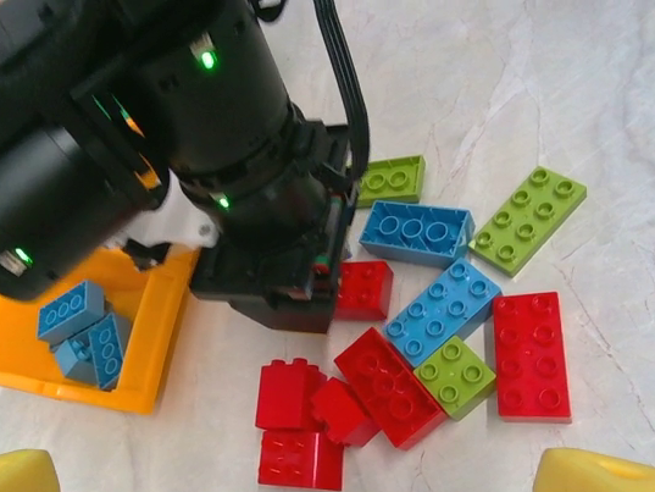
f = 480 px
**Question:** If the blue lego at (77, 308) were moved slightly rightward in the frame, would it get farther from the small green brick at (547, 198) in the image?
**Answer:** no

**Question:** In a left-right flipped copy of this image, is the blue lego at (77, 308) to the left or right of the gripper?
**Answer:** right

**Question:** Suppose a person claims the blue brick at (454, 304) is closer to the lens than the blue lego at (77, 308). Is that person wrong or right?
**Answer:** right

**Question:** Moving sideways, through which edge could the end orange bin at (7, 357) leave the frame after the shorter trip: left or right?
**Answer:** left

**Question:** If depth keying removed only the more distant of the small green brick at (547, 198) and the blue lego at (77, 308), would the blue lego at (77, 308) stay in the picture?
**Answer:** no

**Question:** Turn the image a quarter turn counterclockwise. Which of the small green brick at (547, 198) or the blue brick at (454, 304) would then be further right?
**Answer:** the blue brick

